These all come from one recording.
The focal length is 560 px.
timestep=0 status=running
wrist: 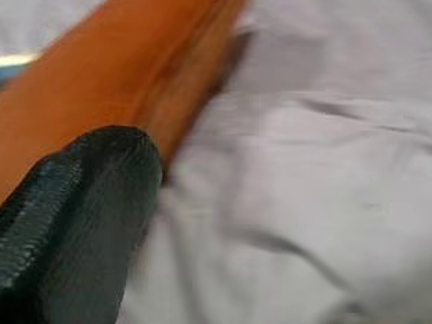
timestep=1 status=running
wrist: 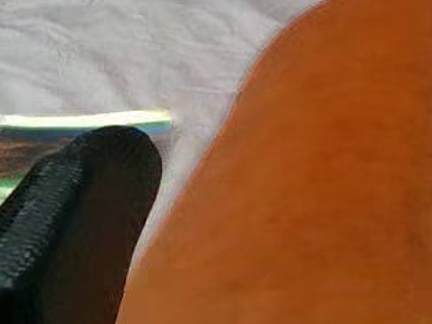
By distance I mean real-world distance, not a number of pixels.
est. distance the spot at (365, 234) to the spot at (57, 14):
0.70 m.
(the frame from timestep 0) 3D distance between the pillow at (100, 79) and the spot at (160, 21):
0.09 m.
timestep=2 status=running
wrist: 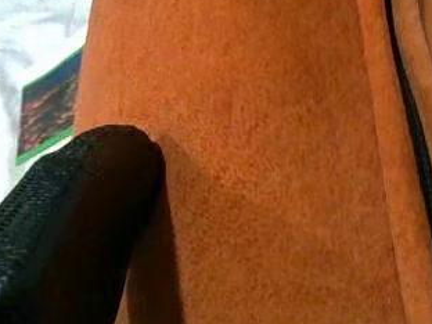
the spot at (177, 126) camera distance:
0.11 m.
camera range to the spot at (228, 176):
0.10 m.
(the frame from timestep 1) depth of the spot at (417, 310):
0.22 m.
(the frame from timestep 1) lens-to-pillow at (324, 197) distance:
0.27 m.
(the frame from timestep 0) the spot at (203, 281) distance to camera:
0.38 m.
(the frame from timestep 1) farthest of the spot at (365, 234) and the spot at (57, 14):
The spot at (57, 14).
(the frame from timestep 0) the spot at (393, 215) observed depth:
0.39 m.
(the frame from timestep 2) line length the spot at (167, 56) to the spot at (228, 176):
0.04 m.
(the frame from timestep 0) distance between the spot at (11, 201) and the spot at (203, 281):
0.32 m.
